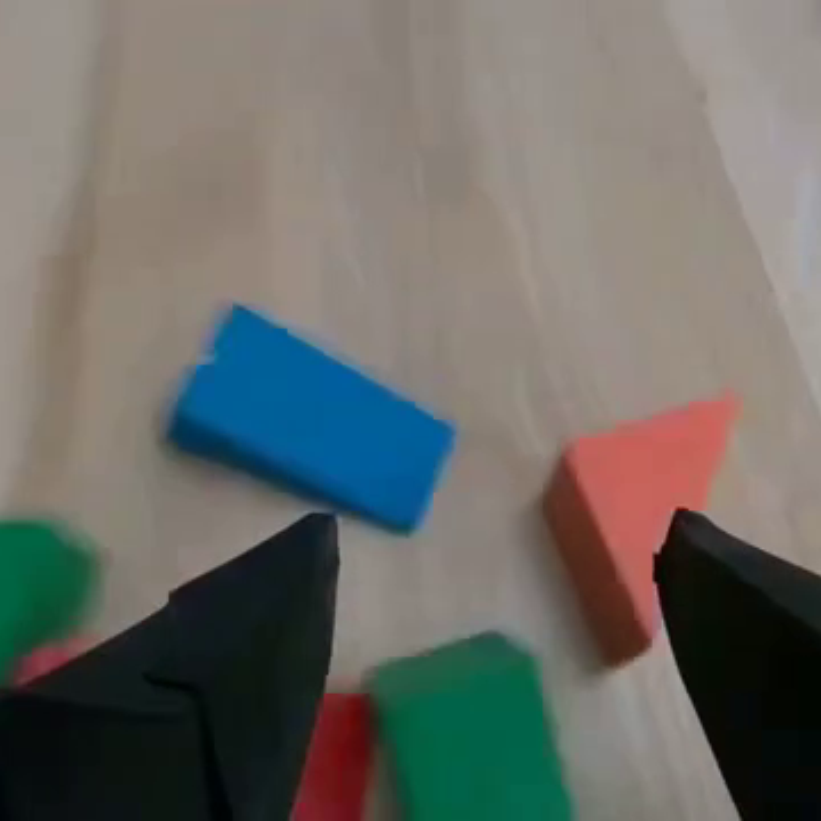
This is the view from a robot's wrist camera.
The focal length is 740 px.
**Question:** Filling the blank in 'the blue block located at [311, 420] is to the ___ of the orange wedge located at [637, 523]', which word makes it true, right or left?
Options: left | right
**Answer:** left

**Question:** Counting pixel rows from the top of the image, which of the blue block located at [311, 420] or the green block located at [470, 728] has the lower row index?
Options: the green block | the blue block
**Answer:** the blue block

**Question:** If the wrist camera were rolled a half turn about its viewing axis before the shot, which side of the green block located at [470, 728] would the orange wedge located at [637, 523] appear on, left or right?
Options: left | right
**Answer:** left

**Question:** If a plate must go to the right of both the blue block located at [311, 420] and the green block located at [470, 728] in the image, which one must it go beside, the blue block located at [311, 420] or the green block located at [470, 728]?
Options: the green block | the blue block
**Answer:** the green block

**Question:** If y counts upward from the bottom of the image, does min(y of the green block located at [470, 728], y of the blue block located at [311, 420]) equal the y of the green block located at [470, 728]?
Options: yes | no
**Answer:** yes

